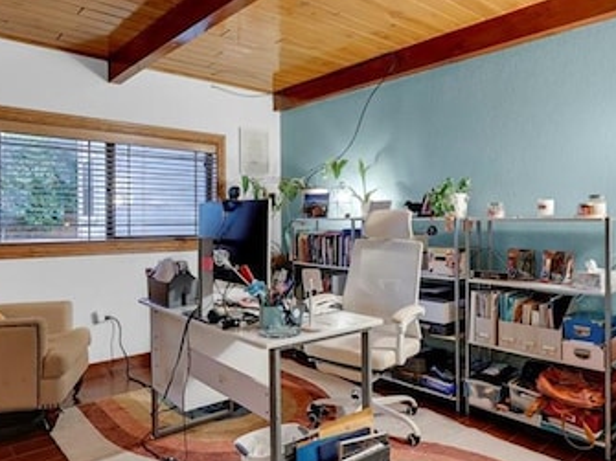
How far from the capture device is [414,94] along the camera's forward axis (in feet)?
12.3

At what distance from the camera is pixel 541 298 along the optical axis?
2899mm

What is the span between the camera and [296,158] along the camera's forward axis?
184 inches

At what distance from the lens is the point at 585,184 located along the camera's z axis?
290 centimetres

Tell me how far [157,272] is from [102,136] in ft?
5.35

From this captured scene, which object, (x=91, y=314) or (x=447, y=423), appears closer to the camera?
(x=447, y=423)

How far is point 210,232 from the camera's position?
2455mm

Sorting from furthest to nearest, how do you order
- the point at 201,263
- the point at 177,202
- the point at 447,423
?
the point at 177,202 > the point at 447,423 > the point at 201,263

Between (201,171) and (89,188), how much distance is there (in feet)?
3.17

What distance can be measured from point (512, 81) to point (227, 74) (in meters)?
2.19

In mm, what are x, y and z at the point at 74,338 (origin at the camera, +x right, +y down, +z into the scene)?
(-1385, 638, 2965)

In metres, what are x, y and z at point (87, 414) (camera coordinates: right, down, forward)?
(-1.30, 1.07, 2.95)

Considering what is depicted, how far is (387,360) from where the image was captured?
2535 mm

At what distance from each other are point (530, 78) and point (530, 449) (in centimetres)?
212

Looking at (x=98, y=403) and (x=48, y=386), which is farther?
(x=98, y=403)

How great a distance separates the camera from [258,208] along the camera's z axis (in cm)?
220

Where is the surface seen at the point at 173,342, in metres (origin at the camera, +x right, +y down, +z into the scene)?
(-0.70, 0.58, 2.63)

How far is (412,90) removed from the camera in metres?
3.75

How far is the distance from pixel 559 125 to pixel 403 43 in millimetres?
1142

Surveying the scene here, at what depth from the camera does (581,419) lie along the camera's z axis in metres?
2.54

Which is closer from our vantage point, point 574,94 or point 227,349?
point 227,349

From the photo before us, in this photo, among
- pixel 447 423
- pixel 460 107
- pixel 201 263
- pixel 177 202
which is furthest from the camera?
pixel 177 202

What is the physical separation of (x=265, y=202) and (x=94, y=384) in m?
2.15
